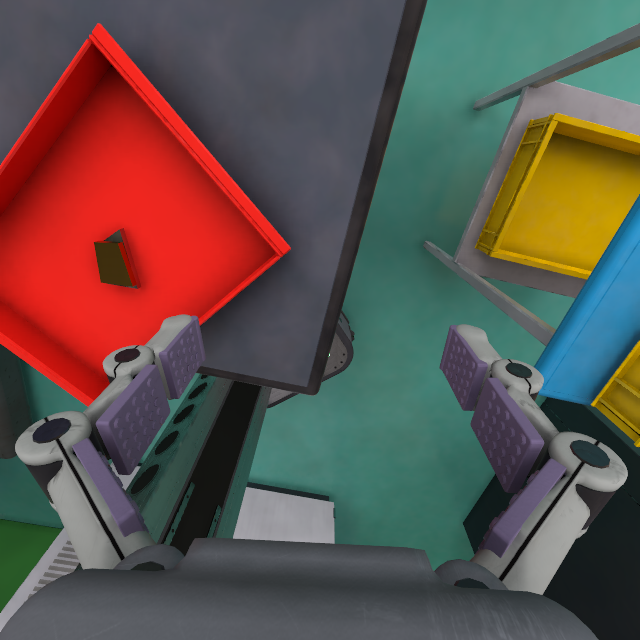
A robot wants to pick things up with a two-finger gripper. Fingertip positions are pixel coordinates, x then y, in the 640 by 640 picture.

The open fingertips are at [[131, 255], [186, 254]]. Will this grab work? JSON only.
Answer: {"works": false, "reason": "finger_hits_object"}

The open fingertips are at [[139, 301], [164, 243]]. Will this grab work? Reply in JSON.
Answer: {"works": false, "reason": "slips"}

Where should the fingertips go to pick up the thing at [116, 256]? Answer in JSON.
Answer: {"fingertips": [[90, 262], [145, 259]]}

